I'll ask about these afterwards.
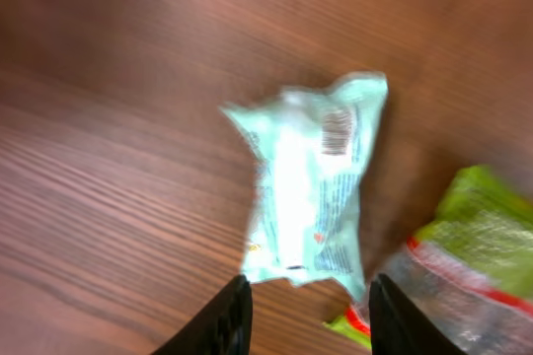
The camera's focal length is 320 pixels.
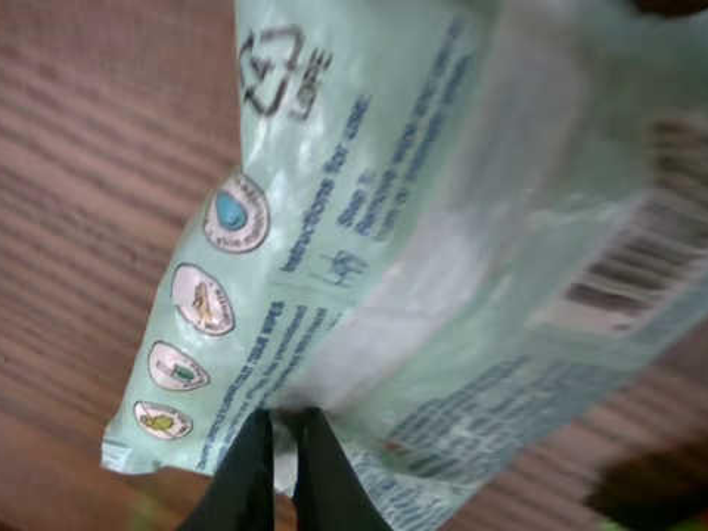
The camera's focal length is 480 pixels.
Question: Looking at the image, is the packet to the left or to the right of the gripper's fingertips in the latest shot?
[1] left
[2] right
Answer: [2] right

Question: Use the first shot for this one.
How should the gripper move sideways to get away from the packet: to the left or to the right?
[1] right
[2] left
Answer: [2] left

